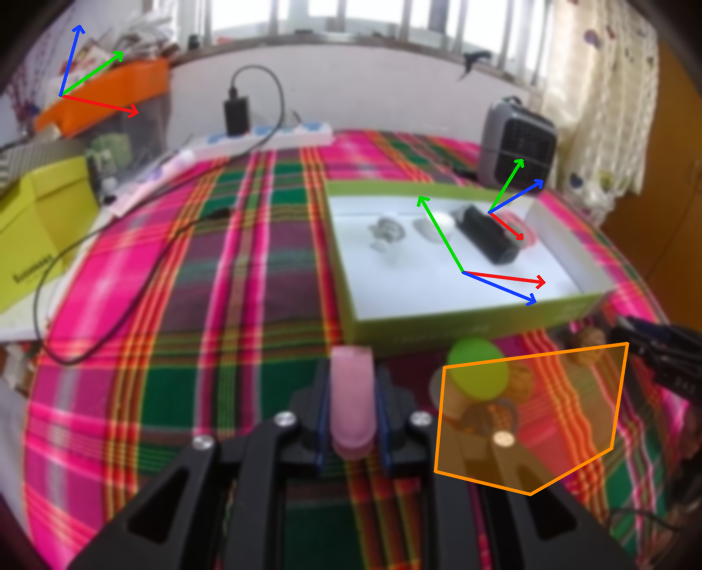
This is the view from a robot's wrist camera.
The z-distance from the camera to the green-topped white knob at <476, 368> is 11.2 centimeters.
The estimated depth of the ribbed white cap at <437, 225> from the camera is 20.6 centimeters.
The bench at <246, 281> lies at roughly 17.7 centimeters from the camera.
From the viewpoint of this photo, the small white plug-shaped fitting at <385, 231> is 19.8 centimeters away.
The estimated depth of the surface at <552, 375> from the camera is 13.9 centimeters.
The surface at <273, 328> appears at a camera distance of 15.4 centimeters.
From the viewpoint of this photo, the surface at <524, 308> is 13.1 centimeters away.
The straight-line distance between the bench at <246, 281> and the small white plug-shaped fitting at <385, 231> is 10.7 centimeters.
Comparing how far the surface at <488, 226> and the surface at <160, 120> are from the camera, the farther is the surface at <160, 120>.
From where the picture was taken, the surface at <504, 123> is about 23.9 centimeters away.
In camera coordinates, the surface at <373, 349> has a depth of 13.4 centimeters.
